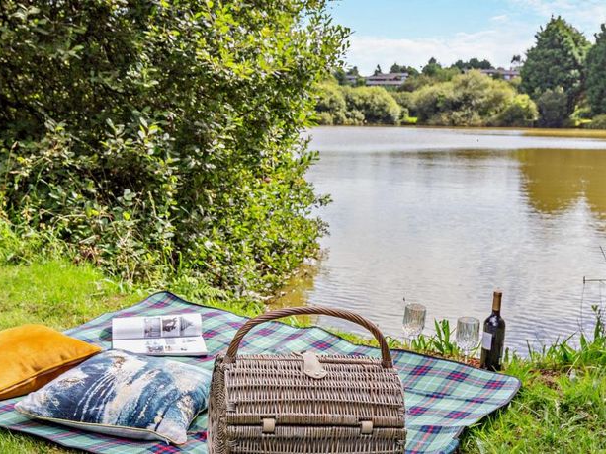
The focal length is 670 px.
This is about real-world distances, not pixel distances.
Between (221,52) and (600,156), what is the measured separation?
16.3m

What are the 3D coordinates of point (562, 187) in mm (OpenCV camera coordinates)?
(4685, -725, 12273)

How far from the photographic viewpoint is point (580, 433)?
7.25ft

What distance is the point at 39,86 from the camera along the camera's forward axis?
190 inches

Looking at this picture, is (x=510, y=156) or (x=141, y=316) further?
(x=510, y=156)

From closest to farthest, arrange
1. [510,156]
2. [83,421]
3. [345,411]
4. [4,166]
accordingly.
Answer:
[345,411]
[83,421]
[4,166]
[510,156]

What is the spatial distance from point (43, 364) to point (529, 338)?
128 inches

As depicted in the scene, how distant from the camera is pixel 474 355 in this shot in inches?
127

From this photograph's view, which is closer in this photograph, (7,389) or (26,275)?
(7,389)

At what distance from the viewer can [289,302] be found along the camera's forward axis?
222 inches

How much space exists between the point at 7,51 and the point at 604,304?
16.2 ft

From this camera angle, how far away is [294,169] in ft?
21.0

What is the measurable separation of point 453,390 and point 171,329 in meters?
1.25

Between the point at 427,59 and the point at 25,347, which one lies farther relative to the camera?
the point at 427,59

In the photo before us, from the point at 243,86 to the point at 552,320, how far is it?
9.48ft

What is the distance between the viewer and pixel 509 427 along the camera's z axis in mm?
2328

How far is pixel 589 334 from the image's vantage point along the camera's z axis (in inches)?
178

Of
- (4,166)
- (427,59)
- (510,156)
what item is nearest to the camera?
(4,166)

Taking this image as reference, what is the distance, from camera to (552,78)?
166 ft

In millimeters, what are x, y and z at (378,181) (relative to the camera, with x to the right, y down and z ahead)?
(1435, -881, 12835)

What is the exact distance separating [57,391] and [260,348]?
97 centimetres

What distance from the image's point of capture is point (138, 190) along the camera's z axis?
4.74 m

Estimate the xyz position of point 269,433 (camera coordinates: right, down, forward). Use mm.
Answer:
(-86, 529, 1701)
